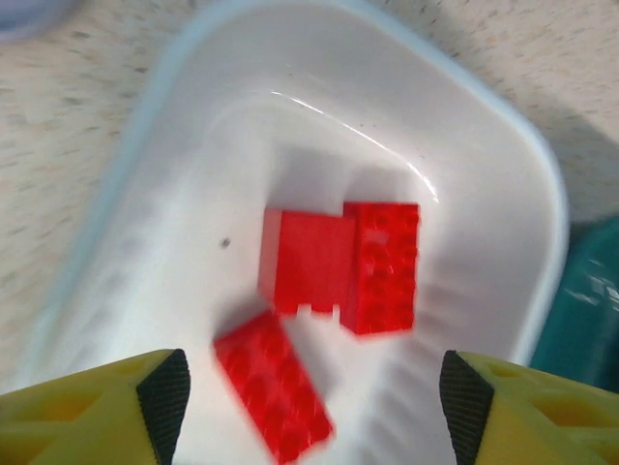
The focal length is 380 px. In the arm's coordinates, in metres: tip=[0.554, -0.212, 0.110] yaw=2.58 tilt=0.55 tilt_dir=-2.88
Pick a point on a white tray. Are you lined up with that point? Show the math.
White tray: pixel (531, 168)
Where the gripper would land: (243, 294)
Offset right in the image ≈ 0.106 m
Offset up in the image ≈ 0.056 m
Image right, in the arm's axes = (cos(yaw), sin(yaw)) = (cos(2.58), sin(2.58)) = (-0.846, 0.533)
Image up, in the arm's axes = (-sin(yaw), cos(yaw)) = (-0.533, -0.846)
Move = offset right × image right + offset up × image up = 0.106 × (-0.846, 0.533) + 0.056 × (-0.533, -0.846) = (-0.120, 0.009) m
Goal = tip + move = (0.554, -0.212) + (-0.120, 0.009) = (0.434, -0.203) m
Distance to move = √((-0.120)² + 0.009²) = 0.120 m
Lined up (within 0.02 m)? 0.120 ≥ 0.02, so no
